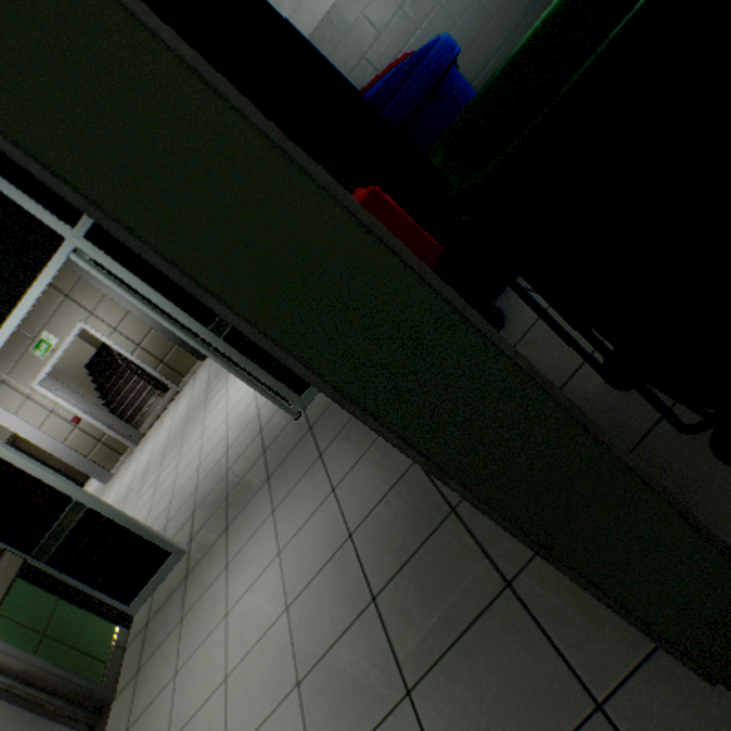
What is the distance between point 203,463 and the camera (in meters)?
6.16

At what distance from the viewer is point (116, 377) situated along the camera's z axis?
14.0 m

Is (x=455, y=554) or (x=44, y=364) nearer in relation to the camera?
(x=455, y=554)

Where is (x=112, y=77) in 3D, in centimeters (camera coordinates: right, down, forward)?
(-29, -33, 68)

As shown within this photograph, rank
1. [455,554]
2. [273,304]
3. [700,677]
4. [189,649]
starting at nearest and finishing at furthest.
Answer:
1. [273,304]
2. [700,677]
3. [455,554]
4. [189,649]

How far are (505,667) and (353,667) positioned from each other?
2.44ft

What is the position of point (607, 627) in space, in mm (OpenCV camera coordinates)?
(638, 696, 1517)

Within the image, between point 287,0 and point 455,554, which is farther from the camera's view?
point 287,0

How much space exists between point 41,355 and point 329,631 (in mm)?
9988

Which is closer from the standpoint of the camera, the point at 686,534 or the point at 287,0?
the point at 686,534

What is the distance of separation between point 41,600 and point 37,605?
0.07 m

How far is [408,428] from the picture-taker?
2.87 feet

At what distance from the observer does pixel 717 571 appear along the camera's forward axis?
1.09 meters

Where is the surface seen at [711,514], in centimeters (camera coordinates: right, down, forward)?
(89, 39, 150)

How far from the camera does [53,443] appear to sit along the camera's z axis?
432 inches

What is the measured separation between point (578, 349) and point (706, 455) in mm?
454

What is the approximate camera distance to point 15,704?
3.69 metres

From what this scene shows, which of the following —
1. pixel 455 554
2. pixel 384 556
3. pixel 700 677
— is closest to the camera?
pixel 700 677

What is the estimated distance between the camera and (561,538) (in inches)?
39.0

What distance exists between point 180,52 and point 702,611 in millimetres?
1281

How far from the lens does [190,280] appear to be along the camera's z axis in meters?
0.75

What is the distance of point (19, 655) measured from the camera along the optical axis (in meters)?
3.70

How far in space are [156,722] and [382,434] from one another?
3222 mm
